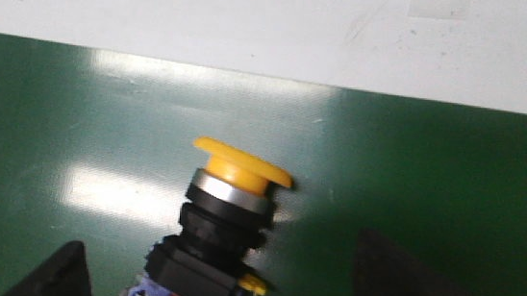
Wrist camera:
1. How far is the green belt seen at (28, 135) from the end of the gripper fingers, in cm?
13.1
